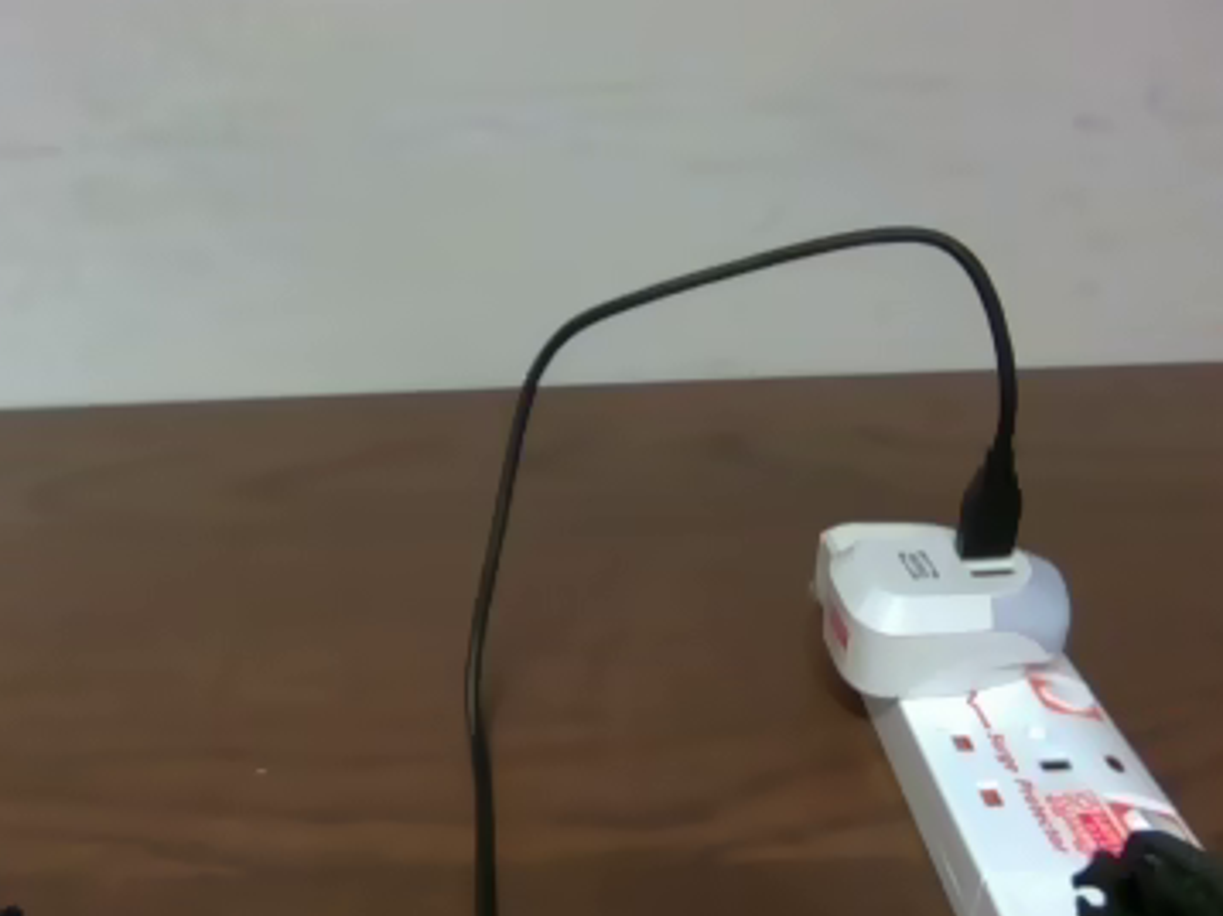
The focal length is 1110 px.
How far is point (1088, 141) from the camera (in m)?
0.554
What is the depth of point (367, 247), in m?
0.575
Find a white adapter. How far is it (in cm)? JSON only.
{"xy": [1029, 791], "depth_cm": 30.0}
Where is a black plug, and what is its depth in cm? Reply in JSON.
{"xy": [992, 490], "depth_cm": 33.8}
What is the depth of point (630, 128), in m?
0.547
